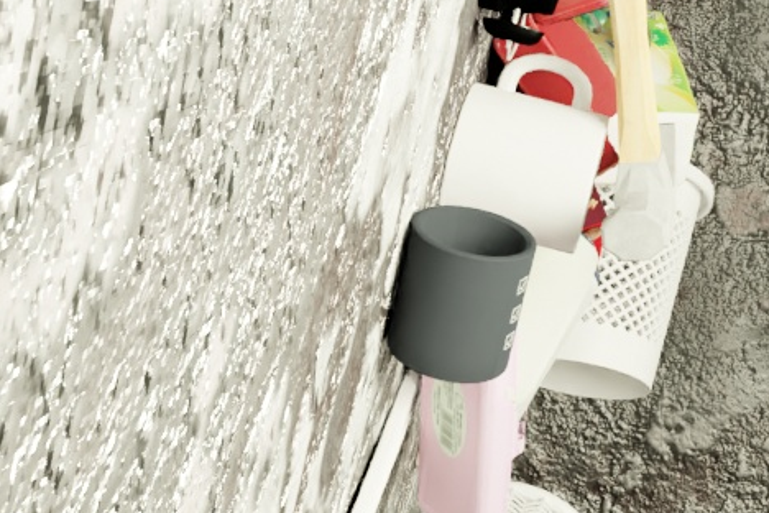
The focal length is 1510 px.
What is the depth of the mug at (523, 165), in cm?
97.0
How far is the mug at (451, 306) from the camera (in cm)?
86.4
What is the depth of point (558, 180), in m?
1.25
